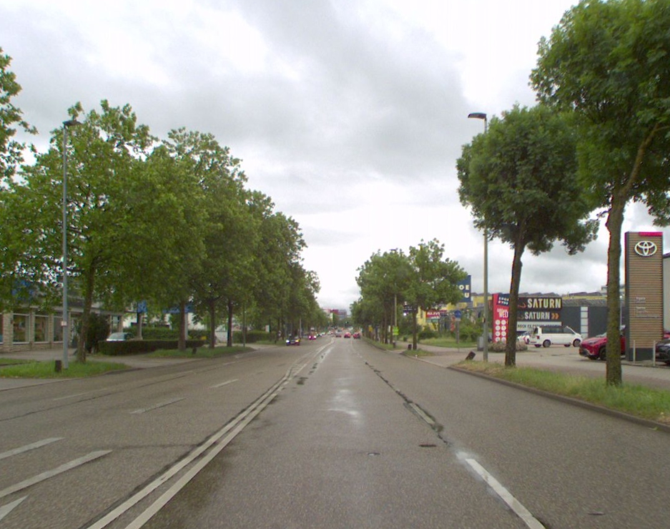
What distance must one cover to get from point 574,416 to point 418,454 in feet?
14.6

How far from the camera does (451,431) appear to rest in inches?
359

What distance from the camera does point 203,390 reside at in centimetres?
1686

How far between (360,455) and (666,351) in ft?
62.4

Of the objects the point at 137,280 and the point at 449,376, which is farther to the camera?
the point at 137,280

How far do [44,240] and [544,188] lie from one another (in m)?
23.4

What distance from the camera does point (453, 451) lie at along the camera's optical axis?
7.52m

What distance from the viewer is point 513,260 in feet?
67.1

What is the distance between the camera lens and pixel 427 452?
742 centimetres

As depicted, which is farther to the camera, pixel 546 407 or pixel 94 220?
pixel 94 220

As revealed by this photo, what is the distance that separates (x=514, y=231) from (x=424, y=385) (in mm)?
6683

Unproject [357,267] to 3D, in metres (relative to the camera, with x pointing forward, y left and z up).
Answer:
(75.98, -2.86, -0.60)

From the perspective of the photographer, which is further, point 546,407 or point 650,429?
point 546,407

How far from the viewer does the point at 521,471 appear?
6.35 metres

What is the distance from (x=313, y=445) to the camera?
8.15 metres

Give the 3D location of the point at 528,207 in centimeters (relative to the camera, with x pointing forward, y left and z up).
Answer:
(1765, -559, 156)

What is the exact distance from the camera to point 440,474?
629 centimetres

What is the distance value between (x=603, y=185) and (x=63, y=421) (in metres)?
12.6

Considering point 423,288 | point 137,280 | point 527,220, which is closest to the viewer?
point 527,220

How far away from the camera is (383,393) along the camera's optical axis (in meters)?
15.3

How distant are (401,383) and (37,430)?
414 inches

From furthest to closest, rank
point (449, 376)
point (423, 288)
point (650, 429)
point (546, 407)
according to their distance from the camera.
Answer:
point (423, 288), point (449, 376), point (546, 407), point (650, 429)

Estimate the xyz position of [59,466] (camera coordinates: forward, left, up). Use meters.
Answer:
(7.10, 3.32, -2.41)
